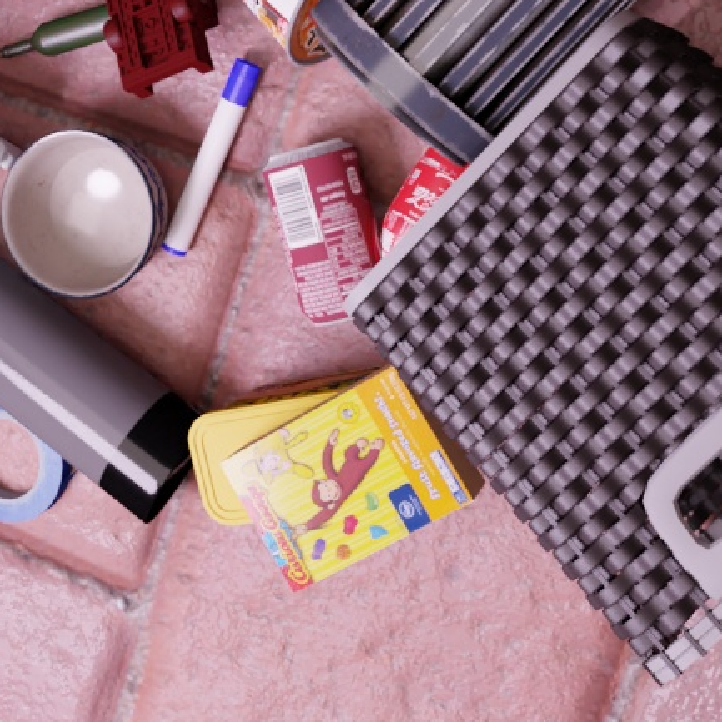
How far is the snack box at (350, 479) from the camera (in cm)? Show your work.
Edges: (271, 556), (459, 450)
True span across the view ≈ 12.9 cm
Span in the image = √((459 - 271)² + (556 - 450)²) = 216 px
Focal length ≈ 1530 px
Depth = focal length × true span / span in the image = 1530 × 12.9 / 216 = 91.4 cm
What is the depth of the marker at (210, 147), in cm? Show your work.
Edges: (251, 61), (172, 256)
True span across the view ≈ 14.4 cm
Span in the image = √((251 - 172)² + (256 - 61)²) = 210 px
Depth = focal length × true span / span in the image = 1530 × 14.4 / 210 = 104.9 cm
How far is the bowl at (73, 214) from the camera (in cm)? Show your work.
Edges: (81, 130), (81, 299)
True span across the view ≈ 11.7 cm
Span in the image = 299 - 130 = 169 px
Depth = focal length × true span / span in the image = 1530 × 11.7 / 169 = 105.9 cm
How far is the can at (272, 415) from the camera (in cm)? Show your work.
Edges: (344, 375), (226, 525)
True span across the view ≈ 12.4 cm
Span in the image = √((344 - 226)² + (525 - 375)²) = 191 px
Depth = focal length × true span / span in the image = 1530 × 12.4 / 191 = 99.3 cm
